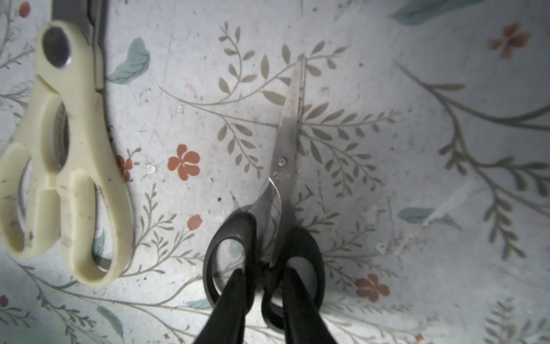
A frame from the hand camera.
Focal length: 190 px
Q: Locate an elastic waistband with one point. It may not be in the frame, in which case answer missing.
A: missing
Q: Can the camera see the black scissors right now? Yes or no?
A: yes
